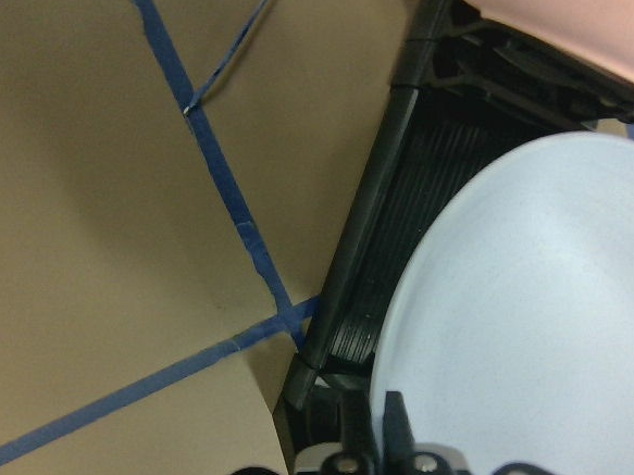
Judge whether point (x=556, y=70) lies more than 17in away from the camera. (Y/N) -> N.
What depth does the camera see point (x=629, y=408) at? No need to be exact. Tell me briefly. -> Close to 8in.
Does point (x=185, y=255) fall at a range of less than 20in from the camera? (Y/N) -> Y.
depth from camera for point (x=129, y=284)
No need to be exact. Tell me briefly. -> Point (x=129, y=284) sits about 11in away.
Please tell me the depth of point (x=65, y=296) as seen from the camera. No need to be exact. Tell me briefly. -> Around 10in.
Along the viewing direction, how far away is point (x=135, y=44)? No need to be exact. Tell me briefly. -> I'd estimate 10in.
